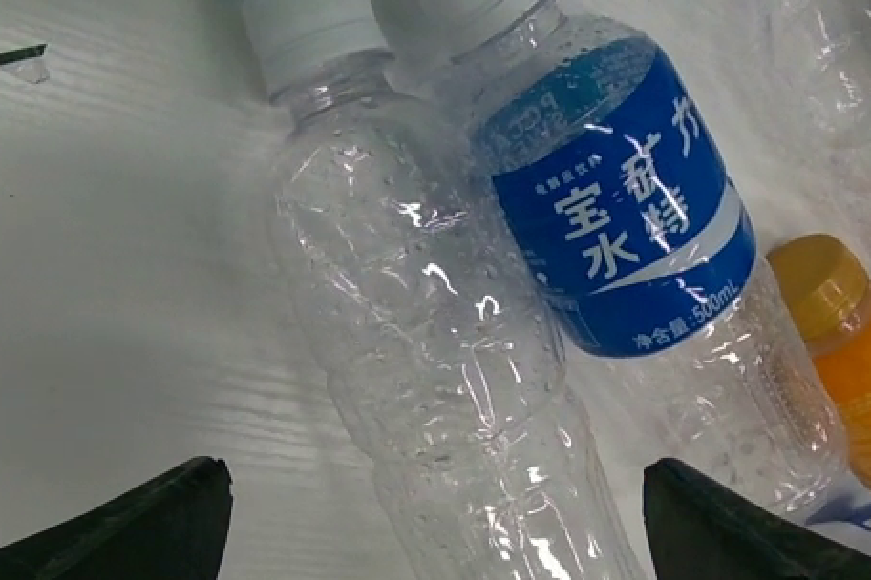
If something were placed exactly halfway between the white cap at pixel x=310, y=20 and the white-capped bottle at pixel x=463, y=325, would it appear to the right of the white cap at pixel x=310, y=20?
Yes.

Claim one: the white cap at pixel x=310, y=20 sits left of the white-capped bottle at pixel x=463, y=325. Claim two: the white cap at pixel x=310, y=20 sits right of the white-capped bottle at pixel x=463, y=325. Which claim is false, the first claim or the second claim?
The second claim.

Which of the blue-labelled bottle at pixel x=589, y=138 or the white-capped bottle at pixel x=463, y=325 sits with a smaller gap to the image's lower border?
The white-capped bottle.

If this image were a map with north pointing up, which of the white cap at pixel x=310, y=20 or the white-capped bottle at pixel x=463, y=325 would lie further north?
The white cap.

